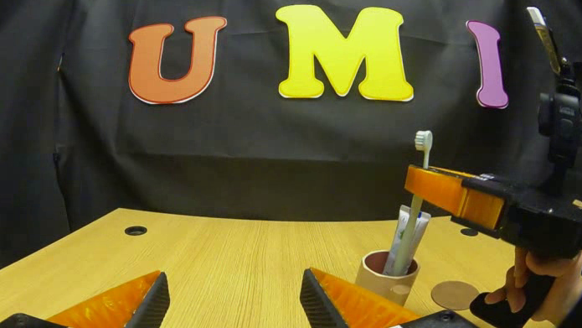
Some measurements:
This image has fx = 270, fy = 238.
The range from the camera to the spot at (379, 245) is 19.7 inches.
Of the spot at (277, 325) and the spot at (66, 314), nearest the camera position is the spot at (66, 314).
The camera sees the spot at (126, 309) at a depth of 3.3 inches.
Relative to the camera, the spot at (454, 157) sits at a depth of 25.6 inches.
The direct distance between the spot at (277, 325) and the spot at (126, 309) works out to 9.5 inches.
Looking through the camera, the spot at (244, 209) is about 25.0 inches away.
